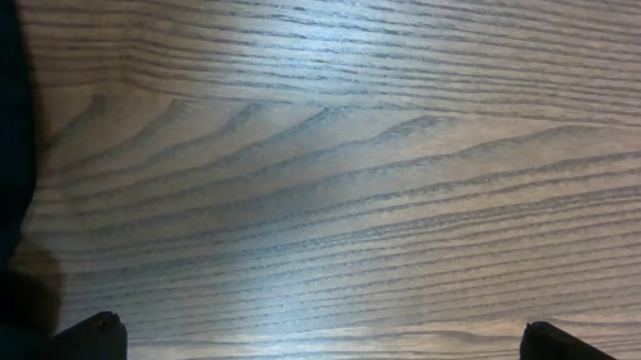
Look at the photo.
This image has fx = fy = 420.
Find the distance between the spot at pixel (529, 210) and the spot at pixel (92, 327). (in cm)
approximately 22.0 centimetres
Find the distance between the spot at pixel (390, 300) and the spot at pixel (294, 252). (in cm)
approximately 6.4 centimetres
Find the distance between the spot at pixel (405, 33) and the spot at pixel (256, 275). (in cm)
approximately 13.7 centimetres
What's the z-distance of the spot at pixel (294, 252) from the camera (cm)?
approximately 21.1 centimetres
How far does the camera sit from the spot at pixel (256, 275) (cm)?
approximately 21.1 centimetres
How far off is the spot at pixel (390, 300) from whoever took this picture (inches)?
approximately 9.1 inches
